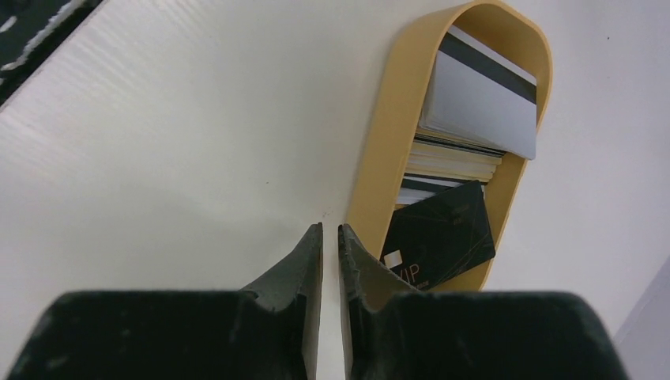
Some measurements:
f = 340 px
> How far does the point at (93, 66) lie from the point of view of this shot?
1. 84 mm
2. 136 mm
2.
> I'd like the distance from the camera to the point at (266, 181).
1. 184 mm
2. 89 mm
1.
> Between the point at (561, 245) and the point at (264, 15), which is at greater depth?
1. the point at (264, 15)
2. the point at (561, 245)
2.
